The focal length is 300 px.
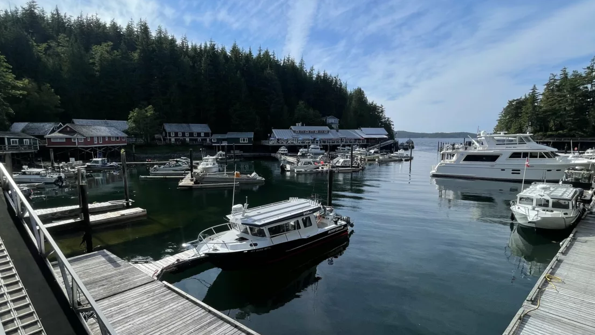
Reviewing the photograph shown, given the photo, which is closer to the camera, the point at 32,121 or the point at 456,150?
the point at 456,150

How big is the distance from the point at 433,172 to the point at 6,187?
175 ft

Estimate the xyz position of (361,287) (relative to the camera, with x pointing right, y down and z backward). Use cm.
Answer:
(313, 593, -1469)

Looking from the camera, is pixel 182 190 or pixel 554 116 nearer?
pixel 182 190

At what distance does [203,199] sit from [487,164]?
1655 inches

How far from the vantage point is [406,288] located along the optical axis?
570 inches

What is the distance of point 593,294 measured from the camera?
447 inches

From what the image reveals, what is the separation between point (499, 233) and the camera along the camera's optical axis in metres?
22.9

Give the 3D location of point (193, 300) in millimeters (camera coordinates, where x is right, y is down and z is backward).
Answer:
(-3854, 4949, -10973)

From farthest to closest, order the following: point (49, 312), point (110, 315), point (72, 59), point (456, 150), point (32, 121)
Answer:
point (72, 59) → point (32, 121) → point (456, 150) → point (110, 315) → point (49, 312)

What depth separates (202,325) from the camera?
31.5 ft

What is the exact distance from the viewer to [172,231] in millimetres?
22619

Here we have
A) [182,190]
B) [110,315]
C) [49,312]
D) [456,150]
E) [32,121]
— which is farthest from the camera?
[32,121]

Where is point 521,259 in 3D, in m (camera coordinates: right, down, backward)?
(13.33, 5.50, -18.16)

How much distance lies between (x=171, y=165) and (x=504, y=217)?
152 feet

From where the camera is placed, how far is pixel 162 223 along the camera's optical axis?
80.1ft

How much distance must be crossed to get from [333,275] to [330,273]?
291 millimetres

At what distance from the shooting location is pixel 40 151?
55742mm

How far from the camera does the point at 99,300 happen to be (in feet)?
35.5

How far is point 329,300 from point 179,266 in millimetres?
7940

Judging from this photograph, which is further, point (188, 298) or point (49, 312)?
point (188, 298)

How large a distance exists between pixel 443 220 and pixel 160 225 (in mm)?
23513

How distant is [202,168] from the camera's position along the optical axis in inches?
1729
